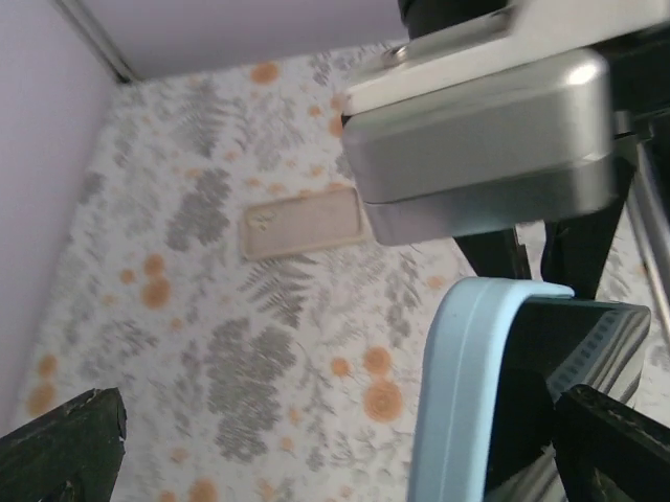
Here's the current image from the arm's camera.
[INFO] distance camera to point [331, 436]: 447 mm
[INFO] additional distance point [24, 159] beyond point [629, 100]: 510 mm
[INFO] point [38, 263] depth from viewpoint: 589 mm
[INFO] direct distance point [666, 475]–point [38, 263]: 686 mm
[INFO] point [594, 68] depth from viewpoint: 65 mm
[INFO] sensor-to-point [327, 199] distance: 566 mm
